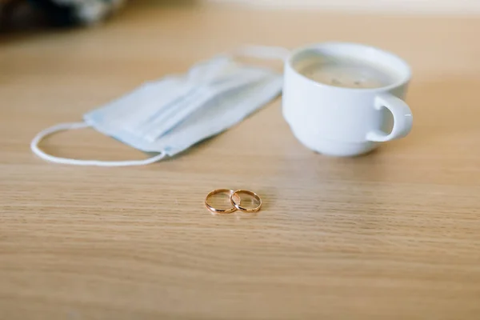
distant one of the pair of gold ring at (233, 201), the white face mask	white face mask
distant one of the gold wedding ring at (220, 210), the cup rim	cup rim
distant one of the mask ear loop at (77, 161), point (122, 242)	mask ear loop at (77, 161)
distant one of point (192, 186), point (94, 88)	point (94, 88)
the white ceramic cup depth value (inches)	17.6
